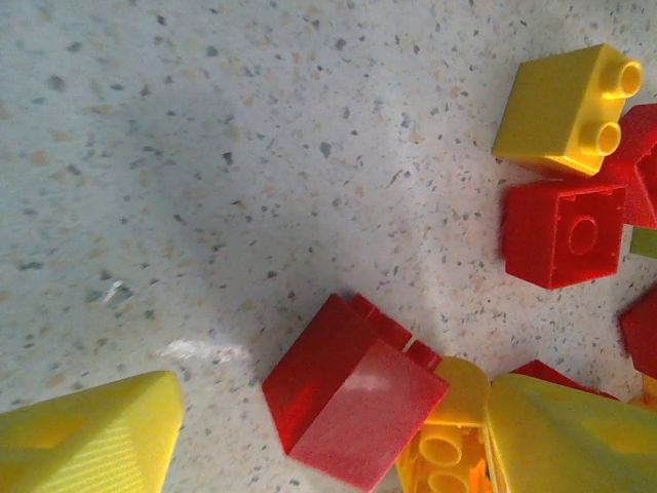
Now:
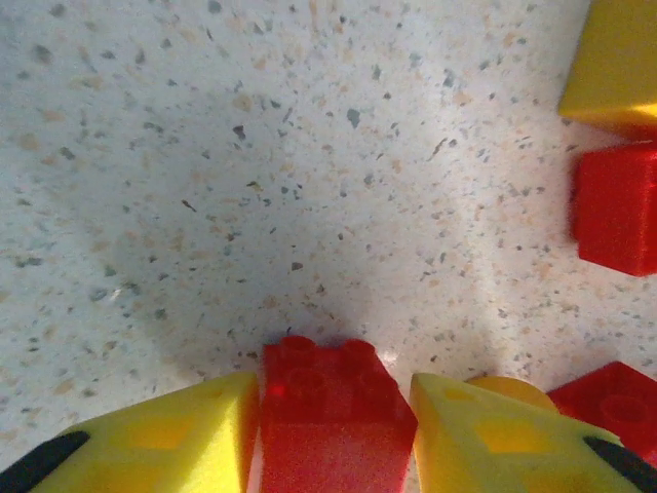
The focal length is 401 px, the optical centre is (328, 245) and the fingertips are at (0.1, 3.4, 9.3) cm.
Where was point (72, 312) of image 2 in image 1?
[68, 312]
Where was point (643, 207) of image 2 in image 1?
[553, 234]
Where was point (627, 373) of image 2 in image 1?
[545, 370]
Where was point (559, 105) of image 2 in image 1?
[493, 146]
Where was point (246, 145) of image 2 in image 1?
[234, 169]
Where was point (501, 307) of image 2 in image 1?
[443, 313]
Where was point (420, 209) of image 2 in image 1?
[378, 228]
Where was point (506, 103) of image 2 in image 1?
[451, 143]
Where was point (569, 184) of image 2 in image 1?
[499, 211]
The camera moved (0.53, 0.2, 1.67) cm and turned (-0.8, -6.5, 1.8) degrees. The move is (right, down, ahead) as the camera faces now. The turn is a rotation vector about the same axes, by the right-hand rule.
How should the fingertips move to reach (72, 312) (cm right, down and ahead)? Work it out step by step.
In image 1: (68, 312)
Lens distortion: small
Corrected for the turn = (68, 312) rotated by (0.8, 6.5, -1.8) degrees = (131, 309)
Shift in x = 131 - 72 = 59 px
Pixels from centre = 131 - 328 = -197 px
Depth = (focal length * move right - pixels from centre * move ahead) / shift = (401 * 0.53 - (-197) * 1.67) / 59 = (212.53 - (-328.99)) / 59 = 541.52 / 59 = 9.2 cm
Right of the camera = (x - centre x) * depth / focal length = (72 - 328) * 9.2 / 401 = -5.9 cm
Down from the camera = (y - centre y) * depth / focal length = (312 - 245) * 9.2 / 401 = 1.5 cm
Offset = (right, down, depth) - fingertips = (-5.9, 1.5, 9.2) - (0.1, 3.4, 9.3) = (-6.0, -1.9, -0.1) cm
Between the fingers? no
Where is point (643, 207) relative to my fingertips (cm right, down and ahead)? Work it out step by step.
In image 1: (553, 234)
Lens distortion: small
Corrected for the turn = (553, 234) rotated by (0.8, 6.5, -1.8) degrees = (617, 219)
Shift in x = 617 - 643 = -26 px
Pixels from centre = 617 - 328 = 289 px
Depth = (focal length * move right - pixels from centre * move ahead) / shift = (401 * 0.53 - 289 * 1.67) / (-26) = (212.53 - 482.63) / (-26) = -270.1 / (-26) = 10.4 cm
Right of the camera = (x - centre x) * depth / focal length = (643 - 328) * 10.4 / 401 = 8.2 cm
Down from the camera = (y - centre y) * depth / focal length = (207 - 245) * 10.4 / 401 = -1.0 cm
Offset = (right, down, depth) - fingertips = (8.2, -1.0, 10.4) - (0.1, 3.4, 9.3) = (8.1, -4.4, 1.1) cm
Between the fingers? no
